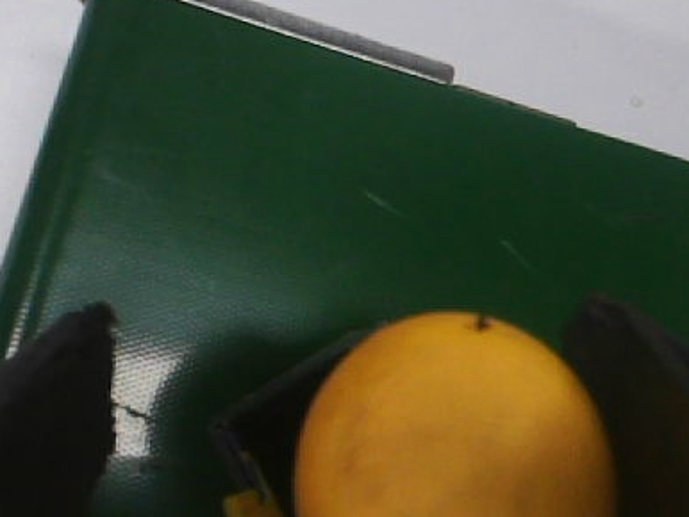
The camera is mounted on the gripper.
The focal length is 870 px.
Does the spot at pixel x=577, y=328 appear deeper in the image than the spot at pixel x=224, y=95?
no
Work out how much farther the spot at pixel x=598, y=147 lies from the camera than the spot at pixel x=68, y=147 does.
3.2 centimeters
So how far away from us is the spot at pixel x=179, y=378 in this picture?
16.6 centimeters
how far away is the spot at pixel x=243, y=362 from the camera in this shot
17.0 centimeters
Work out how far the spot at pixel x=638, y=491 is from the camera's viewpoint.
10.5 centimeters
Estimate the real-world distance between the spot at pixel x=577, y=328 and the spot at pixel x=243, y=362.
7.1 centimeters
How far is the spot at pixel x=224, y=95 located from the spot at pixel x=598, y=147?
8.7 centimeters
Checking: how far is the spot at pixel x=638, y=491 from the spot at pixel x=68, y=147?
11.8 centimeters
